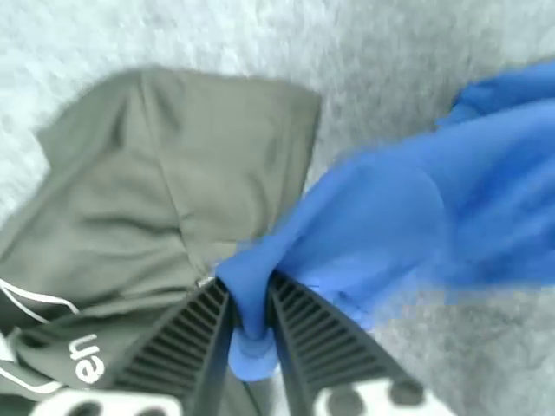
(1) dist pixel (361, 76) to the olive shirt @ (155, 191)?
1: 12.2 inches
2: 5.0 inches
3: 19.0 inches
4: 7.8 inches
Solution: 2
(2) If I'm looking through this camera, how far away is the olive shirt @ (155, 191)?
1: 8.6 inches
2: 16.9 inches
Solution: 1
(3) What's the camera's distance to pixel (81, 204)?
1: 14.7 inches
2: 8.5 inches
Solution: 2
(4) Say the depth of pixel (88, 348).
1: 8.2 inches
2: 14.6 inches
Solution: 1
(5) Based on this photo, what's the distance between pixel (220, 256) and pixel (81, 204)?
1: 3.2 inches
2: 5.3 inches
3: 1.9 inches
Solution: 1
